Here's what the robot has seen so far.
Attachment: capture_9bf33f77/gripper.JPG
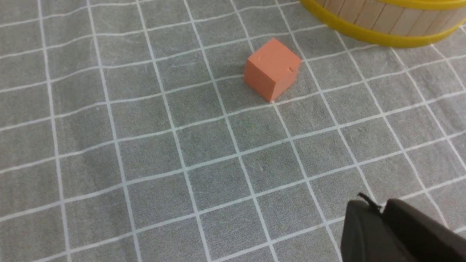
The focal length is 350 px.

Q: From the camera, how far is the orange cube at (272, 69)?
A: It's 31.0 centimeters away.
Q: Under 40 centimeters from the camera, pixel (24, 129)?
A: yes
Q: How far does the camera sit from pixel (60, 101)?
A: 32.0 centimeters from the camera.
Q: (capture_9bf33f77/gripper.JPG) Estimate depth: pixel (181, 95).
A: It's about 33.1 centimeters away.
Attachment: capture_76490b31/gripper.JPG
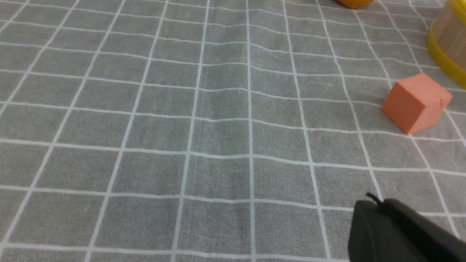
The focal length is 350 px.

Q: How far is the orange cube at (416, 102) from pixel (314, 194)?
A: roughly 12.5 centimeters
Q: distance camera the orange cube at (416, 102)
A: It's about 29.6 centimeters away.
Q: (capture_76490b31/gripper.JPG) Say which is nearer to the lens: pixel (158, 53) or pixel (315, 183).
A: Closer: pixel (315, 183)
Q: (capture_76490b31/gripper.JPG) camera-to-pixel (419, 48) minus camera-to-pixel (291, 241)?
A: My estimate is 20.2 centimeters.
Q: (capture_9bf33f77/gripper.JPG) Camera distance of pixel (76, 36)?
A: Somewhere near 35.0 centimeters.
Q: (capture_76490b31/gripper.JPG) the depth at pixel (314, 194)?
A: I'd say 25.6 centimeters.
